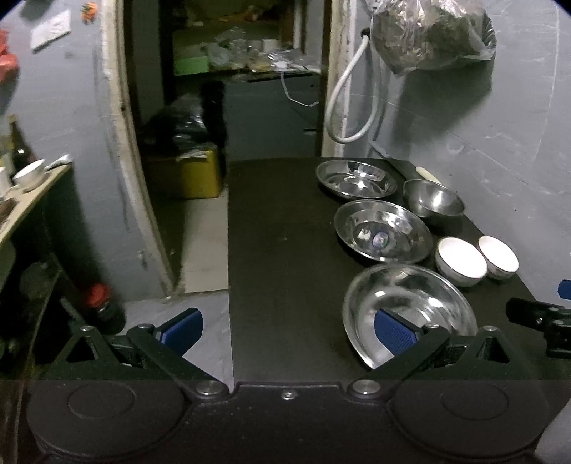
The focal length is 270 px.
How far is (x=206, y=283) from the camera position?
1281 millimetres

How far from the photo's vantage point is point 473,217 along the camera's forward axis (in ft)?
1.499

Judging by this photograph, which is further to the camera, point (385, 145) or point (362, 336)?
point (385, 145)

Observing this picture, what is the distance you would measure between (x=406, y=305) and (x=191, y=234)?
4.861ft

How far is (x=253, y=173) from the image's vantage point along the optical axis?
55.5cm

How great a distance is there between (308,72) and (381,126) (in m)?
0.571

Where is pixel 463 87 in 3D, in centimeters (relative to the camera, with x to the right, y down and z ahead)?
(36.7, -33.3, 39.9)

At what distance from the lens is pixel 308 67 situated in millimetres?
1098

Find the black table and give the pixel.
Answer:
[285, 250]

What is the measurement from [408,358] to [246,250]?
12.50 inches

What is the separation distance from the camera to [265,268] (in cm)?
34.5

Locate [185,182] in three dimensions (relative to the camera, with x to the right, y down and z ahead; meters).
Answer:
(-0.722, -0.430, 1.704)

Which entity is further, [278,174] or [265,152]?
[265,152]

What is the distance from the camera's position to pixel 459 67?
0.388 m

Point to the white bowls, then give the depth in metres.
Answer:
(462,260), 0.329 metres

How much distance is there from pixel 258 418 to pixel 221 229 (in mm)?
1622

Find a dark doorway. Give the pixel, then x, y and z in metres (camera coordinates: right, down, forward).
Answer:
[200,106], at (-0.613, -0.950, 1.578)

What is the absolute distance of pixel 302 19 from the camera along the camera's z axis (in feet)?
4.571

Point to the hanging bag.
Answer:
(428, 32)

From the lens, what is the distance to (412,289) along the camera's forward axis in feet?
0.992

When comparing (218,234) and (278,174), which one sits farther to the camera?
(218,234)
